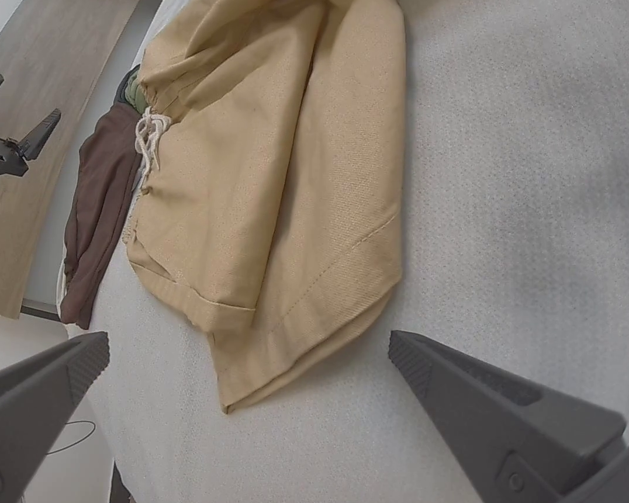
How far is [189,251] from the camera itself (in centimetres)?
19.4

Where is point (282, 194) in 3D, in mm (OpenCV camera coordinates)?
(-15, -27, 144)

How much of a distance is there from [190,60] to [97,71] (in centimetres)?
87.3

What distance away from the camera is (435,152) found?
111mm

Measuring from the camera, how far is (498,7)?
92 mm

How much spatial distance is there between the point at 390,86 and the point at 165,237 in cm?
20.3

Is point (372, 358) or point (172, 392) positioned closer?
point (372, 358)

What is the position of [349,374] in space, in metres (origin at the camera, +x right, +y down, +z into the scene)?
(0.014, 0.047, 0.118)

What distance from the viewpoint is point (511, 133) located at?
92mm

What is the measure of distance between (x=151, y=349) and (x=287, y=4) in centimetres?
28.3

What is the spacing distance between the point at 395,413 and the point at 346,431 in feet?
0.071

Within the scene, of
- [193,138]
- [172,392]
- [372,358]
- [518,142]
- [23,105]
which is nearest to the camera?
[518,142]

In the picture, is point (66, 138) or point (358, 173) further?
point (66, 138)

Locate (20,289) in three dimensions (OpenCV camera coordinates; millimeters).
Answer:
(-812, 158, 621)

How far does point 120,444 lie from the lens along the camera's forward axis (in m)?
0.239

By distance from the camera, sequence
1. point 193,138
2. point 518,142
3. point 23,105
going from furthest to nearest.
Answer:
point 23,105, point 193,138, point 518,142

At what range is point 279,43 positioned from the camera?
15.4 centimetres

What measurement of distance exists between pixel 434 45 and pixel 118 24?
120.5cm

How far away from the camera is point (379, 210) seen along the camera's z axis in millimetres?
103

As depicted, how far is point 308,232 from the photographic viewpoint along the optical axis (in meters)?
0.128

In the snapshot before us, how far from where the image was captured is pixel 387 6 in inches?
4.49

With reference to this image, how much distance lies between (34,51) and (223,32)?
0.980 m

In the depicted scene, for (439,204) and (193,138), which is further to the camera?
(193,138)
